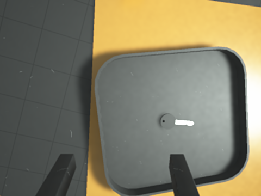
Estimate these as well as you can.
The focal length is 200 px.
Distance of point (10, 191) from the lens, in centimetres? 33.4 centimetres
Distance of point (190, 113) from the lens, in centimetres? 34.9 centimetres
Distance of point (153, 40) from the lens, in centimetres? 33.2 centimetres
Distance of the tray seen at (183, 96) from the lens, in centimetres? 34.4 centimetres
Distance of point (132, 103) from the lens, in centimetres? 33.6 centimetres
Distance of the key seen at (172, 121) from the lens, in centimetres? 34.3 centimetres
